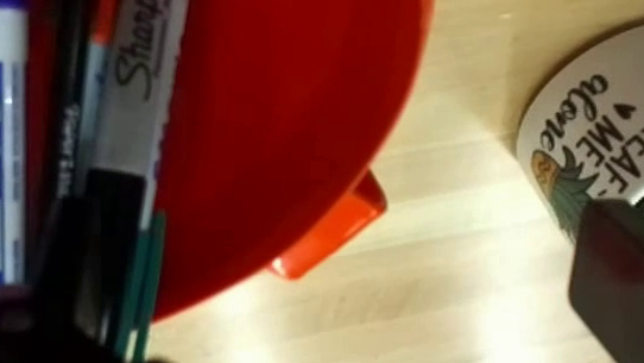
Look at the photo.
<question>is the pens at <0, 37> closer than 20 cm to the camera
(yes/no)</question>
<answer>Yes</answer>
<question>please estimate depth for point <487, 23></question>
<answer>27.8 cm</answer>
<question>I'd like the distance from the camera to point <20, 332>.</question>
<answer>10.6 cm</answer>
<question>Is it the case that point <180, 345> is closer to the camera than point <196, 252>? (yes/no)</question>
<answer>No</answer>
<question>What's the straight distance from point <487, 23> over to the pens at <0, 37>?</question>
<answer>16.5 cm</answer>
<question>Camera-wise, point <424, 252> or point <612, 312>, which is closer?</question>
<answer>Point <612, 312></answer>
<question>If I'm looking through this camera, how far away is point <292, 58>?</question>
<answer>19.2 cm</answer>
<question>Measure the straight-line distance from point <612, 312> to point <180, 345>.</question>
<answer>22.8 cm</answer>
